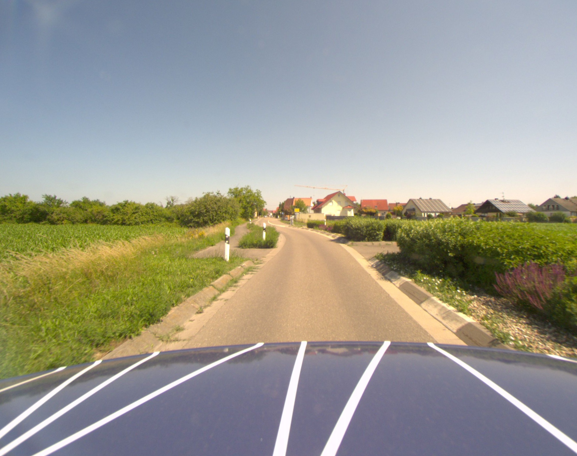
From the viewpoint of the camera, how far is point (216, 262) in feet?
27.3

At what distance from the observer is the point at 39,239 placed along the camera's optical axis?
885 inches

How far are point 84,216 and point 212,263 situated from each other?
204ft

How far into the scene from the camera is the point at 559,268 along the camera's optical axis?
3855mm

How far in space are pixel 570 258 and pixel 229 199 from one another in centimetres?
4836

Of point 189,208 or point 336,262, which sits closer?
point 336,262

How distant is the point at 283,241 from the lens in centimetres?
1657

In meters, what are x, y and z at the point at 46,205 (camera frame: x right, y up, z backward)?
(-53.96, 5.27, -58.97)

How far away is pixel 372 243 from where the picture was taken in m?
12.7

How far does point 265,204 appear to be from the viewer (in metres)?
69.5

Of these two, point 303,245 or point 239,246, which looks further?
point 303,245

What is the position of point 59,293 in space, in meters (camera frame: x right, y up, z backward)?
(-3.88, -1.12, -4.53)

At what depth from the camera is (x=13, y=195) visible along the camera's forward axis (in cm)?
5986

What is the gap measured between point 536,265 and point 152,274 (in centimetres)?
801

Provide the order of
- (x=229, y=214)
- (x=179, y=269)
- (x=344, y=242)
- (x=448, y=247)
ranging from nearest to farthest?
(x=448, y=247), (x=179, y=269), (x=344, y=242), (x=229, y=214)

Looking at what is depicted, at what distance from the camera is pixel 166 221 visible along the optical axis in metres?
50.5

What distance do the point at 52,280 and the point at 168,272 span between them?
2.15 metres

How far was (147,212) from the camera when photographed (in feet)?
165

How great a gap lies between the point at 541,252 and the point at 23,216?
3271 inches

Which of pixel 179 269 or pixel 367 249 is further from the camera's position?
pixel 367 249

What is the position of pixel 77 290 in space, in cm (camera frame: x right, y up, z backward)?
(-370, -109, -467)

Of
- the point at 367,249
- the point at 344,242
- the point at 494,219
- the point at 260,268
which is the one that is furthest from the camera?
the point at 494,219

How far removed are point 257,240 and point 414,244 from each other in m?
8.19
